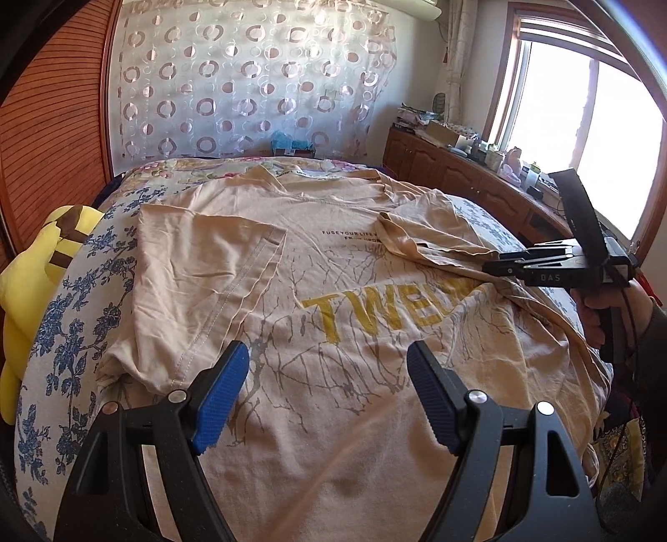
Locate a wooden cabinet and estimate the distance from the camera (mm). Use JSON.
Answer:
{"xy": [458, 166], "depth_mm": 1407}

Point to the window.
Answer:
(584,124)

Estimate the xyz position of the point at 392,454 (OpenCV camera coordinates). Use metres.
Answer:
(0.034, 0.091, 0.109)

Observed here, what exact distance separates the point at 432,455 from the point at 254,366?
11.5 cm

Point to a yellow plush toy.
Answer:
[37, 271]

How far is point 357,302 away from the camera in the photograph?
194 millimetres

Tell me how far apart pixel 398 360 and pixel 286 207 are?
0.704 feet

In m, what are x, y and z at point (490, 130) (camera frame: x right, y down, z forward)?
(1.231, -1.128, 1.416)

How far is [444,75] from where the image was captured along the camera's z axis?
1.542m

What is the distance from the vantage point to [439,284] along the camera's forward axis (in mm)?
232

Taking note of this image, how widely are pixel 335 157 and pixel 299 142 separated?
350mm

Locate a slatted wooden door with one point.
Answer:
(54, 124)

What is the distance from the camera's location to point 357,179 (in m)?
0.387

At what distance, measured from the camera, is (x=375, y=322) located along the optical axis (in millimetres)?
186

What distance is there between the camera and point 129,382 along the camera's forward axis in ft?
0.352

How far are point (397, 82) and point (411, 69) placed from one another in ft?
0.677

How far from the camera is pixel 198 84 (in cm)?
125.7

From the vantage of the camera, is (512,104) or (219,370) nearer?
(219,370)

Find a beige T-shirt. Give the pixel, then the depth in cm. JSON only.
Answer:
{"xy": [333, 249], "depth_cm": 24.5}

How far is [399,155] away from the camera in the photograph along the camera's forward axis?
1.924 metres

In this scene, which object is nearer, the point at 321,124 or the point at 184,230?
the point at 184,230

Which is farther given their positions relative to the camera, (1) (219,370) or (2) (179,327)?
(2) (179,327)
